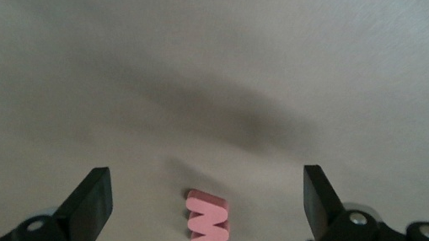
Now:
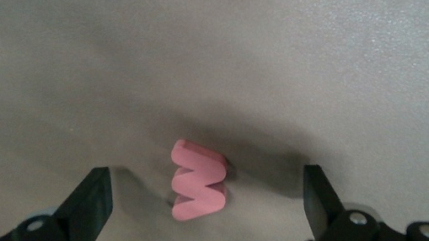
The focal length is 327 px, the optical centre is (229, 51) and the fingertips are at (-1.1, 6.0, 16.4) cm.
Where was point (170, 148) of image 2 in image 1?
[184, 197]
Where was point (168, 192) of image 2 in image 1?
[185, 229]
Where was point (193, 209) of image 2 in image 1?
out of view
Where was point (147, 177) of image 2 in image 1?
[169, 218]
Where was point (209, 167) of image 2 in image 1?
[215, 211]
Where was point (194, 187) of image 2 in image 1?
[204, 226]
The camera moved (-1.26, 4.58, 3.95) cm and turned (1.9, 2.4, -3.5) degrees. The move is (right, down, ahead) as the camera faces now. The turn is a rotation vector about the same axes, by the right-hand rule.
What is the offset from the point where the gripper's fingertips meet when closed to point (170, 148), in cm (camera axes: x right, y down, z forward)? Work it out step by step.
In image 1: (184, 197)
Lens distortion: small
Without the rotation = (184, 197) rotated by (-1.9, -2.4, 3.5) degrees = (160, 208)
Disparity in y = 208 − 148 = 60 px
Pixels from centre = 208 − 51 = 157 px
Depth = (focal length × move down − pixels from centre × move ahead) / disparity = (327 × 4.58 − 157 × 3.95) / 60 = (1497.66 − 620.15) / 60 = 877.51 / 60 = 14.6 cm
Right of the camera = (x − centre x) × depth / focal length = (170 − 229) × 14.6 / 327 = -2.6 cm
Down from the camera = (y − centre y) × depth / focal length = (148 − 51) × 14.6 / 327 = 4.3 cm
From the fingertips = (right, down, depth) − fingertips = (-2.6, 4.3, 14.6) − (-1.1, 6.0, 16.4) = (-1.5, -1.7, -1.8) cm
Between the fingers? no
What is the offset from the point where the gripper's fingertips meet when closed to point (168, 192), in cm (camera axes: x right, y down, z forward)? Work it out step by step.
In image 1: (185, 229)
Lens distortion: small
Without the rotation = (185, 229) rotated by (-1.9, -2.4, 3.5) degrees = (159, 241)
Disparity in y = 241 − 192 = 49 px
Pixels from centre = 241 − 51 = 190 px
Depth = (focal length × move down − pixels from centre × move ahead) / disparity = (327 × 4.58 − 190 × 3.95) / 49 = (1497.66 − 750.5) / 49 = 747.16 / 49 = 15.2 cm
Right of the camera = (x − centre x) × depth / focal length = (168 − 229) × 15.2 / 327 = -2.8 cm
Down from the camera = (y − centre y) × depth / focal length = (192 − 51) × 15.2 / 327 = 6.6 cm
From the fingertips = (right, down, depth) − fingertips = (-2.8, 6.6, 15.2) − (-1.1, 6.0, 16.4) = (-1.7, 0.6, -1.2) cm
Between the fingers? yes
